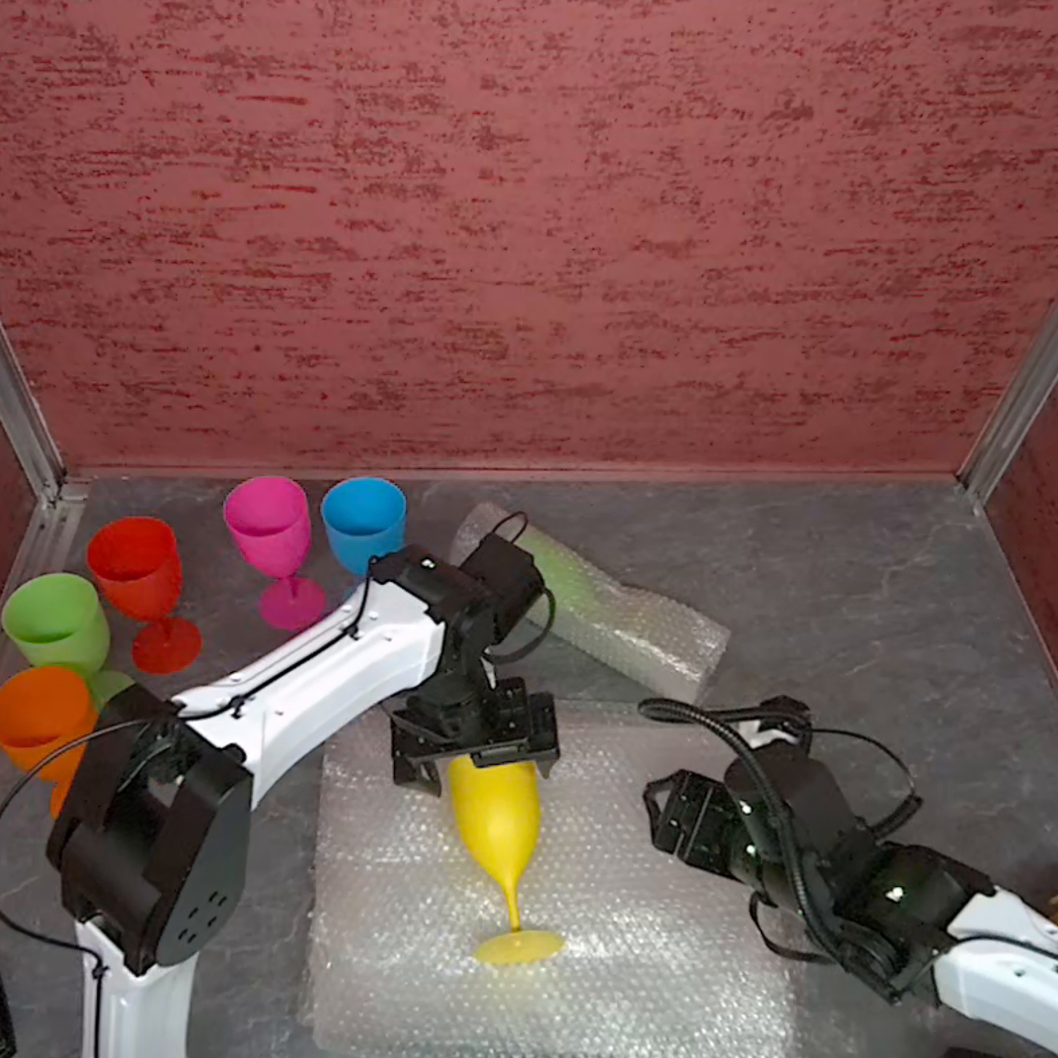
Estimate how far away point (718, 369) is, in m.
1.124
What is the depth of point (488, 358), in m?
1.115
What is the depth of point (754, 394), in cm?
115.9
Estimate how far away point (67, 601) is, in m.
0.913
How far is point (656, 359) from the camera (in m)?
1.115
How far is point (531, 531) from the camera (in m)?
1.069
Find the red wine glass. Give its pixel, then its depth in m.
(136, 567), 0.915 m
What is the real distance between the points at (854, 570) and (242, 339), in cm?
75.6
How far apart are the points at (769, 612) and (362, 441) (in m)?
0.532
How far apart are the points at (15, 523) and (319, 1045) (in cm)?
76.7
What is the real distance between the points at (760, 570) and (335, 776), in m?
0.552
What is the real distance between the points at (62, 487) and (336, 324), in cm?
44.7
